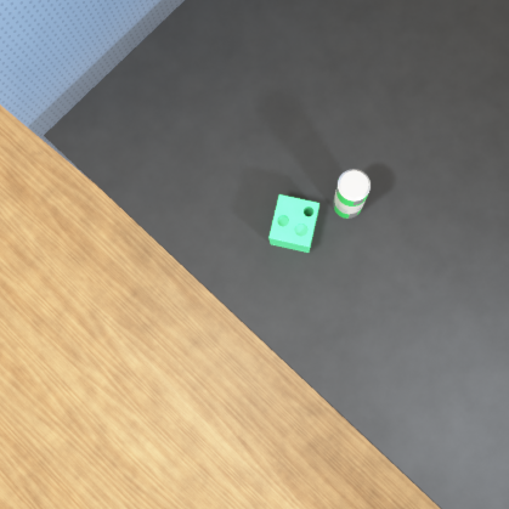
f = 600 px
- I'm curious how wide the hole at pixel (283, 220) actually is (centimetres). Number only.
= 2.0
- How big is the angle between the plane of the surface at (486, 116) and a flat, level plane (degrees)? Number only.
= 0
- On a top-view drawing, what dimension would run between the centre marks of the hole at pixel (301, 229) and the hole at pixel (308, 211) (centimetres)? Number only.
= 3.4
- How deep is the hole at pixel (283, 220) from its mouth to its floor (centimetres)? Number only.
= 1.1
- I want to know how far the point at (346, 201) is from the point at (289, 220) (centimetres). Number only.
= 11.2
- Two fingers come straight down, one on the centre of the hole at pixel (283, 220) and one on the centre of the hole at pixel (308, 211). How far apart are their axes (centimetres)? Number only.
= 4.6
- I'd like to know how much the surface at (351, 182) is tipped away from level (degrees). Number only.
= 0
